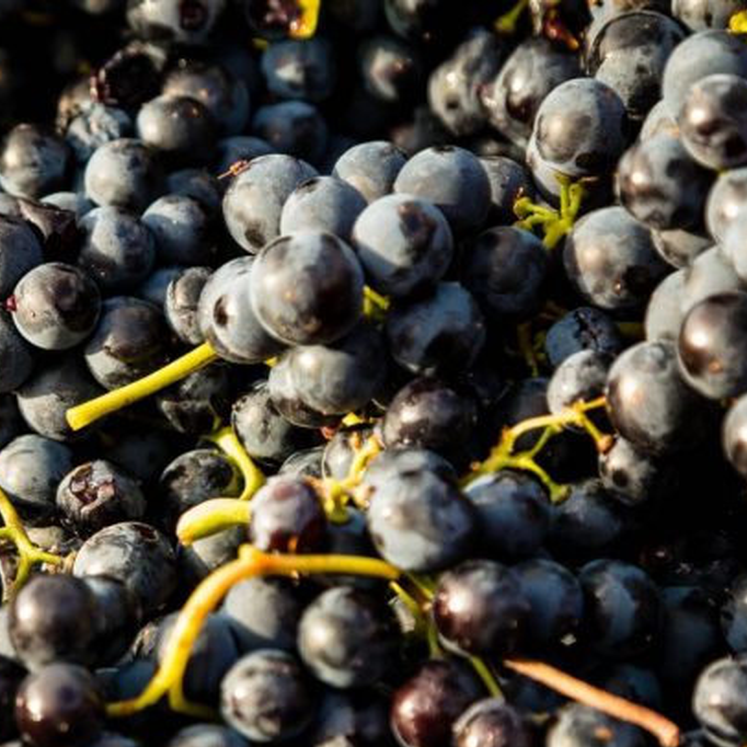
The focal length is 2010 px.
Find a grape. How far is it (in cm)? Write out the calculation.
Pixel: (306, 287)
Edge pixels: (256, 256), (356, 321)
Span in pixels = √((356 − 256)² + (321 − 256)²) = 119 px
Real span ≈ 1.4 cm
Depth = focal length × real span ÷ span in pixels = 2010 × 1.4 ÷ 119 = 23.6 cm
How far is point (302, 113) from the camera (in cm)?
29.6
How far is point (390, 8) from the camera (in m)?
0.293
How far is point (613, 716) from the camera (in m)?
0.229
